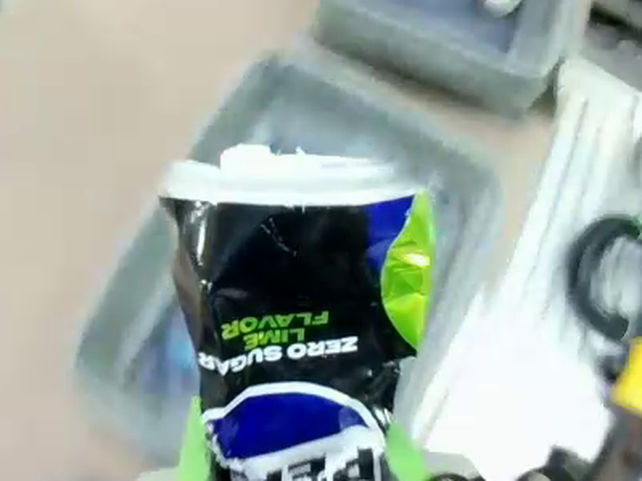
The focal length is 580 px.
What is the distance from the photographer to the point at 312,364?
107 mm

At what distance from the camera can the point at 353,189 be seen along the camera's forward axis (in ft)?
0.350

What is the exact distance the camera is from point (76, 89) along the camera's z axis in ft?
1.717

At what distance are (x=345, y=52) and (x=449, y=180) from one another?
16.7cm

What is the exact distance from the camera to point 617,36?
166.7cm

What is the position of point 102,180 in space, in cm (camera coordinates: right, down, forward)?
(-19.4, -5.5, 49.4)

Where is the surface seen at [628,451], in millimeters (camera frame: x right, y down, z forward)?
(307, 201, 496)

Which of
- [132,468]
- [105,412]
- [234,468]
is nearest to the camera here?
[234,468]

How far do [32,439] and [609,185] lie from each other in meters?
0.707

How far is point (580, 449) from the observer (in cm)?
57.9

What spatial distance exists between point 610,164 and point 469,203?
0.355 meters

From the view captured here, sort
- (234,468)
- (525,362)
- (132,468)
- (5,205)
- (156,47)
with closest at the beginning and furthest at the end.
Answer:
1. (234,468)
2. (132,468)
3. (5,205)
4. (156,47)
5. (525,362)

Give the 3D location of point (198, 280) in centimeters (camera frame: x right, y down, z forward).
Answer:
(-2.2, 0.7, 10.3)

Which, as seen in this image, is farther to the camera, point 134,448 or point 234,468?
point 134,448

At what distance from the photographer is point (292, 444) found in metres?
0.107

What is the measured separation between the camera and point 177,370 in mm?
440

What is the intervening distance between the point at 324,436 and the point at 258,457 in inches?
0.53

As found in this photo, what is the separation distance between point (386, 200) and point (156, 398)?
37.3cm

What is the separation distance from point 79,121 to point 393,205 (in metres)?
0.484

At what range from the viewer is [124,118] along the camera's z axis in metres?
0.516

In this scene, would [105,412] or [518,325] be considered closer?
[105,412]

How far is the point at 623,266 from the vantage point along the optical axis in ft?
2.107

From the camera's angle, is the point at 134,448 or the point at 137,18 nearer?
the point at 134,448
